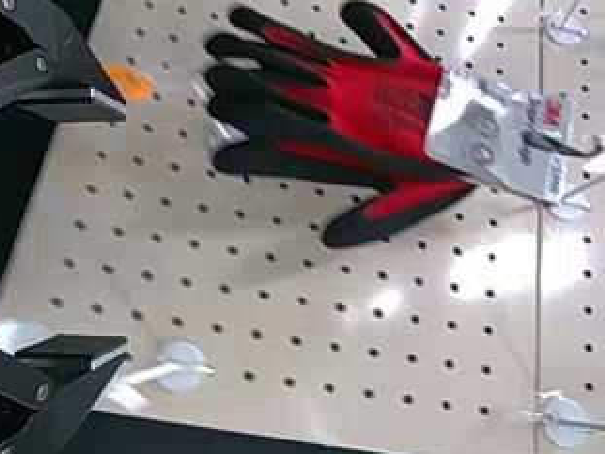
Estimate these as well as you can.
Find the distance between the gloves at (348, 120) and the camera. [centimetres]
24.5 centimetres
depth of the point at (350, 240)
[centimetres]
24.2 centimetres
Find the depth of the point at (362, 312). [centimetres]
31.7 centimetres
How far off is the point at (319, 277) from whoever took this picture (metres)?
0.322 metres
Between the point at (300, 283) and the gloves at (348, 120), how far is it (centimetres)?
13.2 centimetres
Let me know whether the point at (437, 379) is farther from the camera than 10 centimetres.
yes
